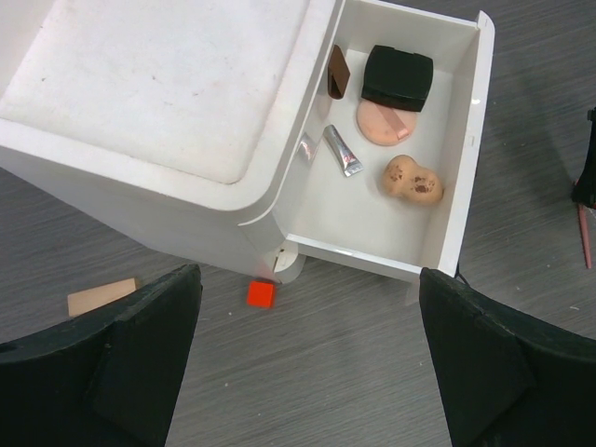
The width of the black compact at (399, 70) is 6.5 centimetres.
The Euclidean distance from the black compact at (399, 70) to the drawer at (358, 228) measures 16.1 centimetres.
